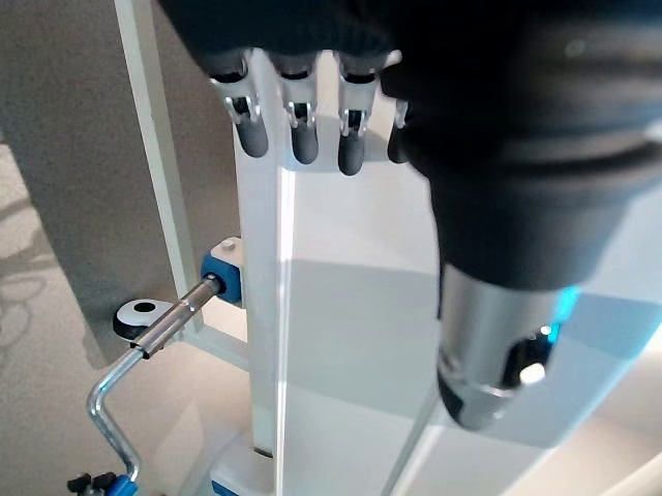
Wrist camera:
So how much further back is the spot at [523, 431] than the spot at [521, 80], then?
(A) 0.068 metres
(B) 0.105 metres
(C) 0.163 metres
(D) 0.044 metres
(C) 0.163 metres
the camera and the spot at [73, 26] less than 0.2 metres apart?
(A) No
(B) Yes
(A) No
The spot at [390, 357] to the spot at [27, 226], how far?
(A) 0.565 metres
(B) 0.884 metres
(A) 0.565 metres
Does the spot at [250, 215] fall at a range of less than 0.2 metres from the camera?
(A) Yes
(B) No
(B) No
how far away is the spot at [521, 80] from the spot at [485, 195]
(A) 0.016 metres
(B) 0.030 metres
(A) 0.016 metres
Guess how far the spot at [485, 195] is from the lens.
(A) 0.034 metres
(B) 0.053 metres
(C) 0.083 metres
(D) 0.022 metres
(B) 0.053 metres
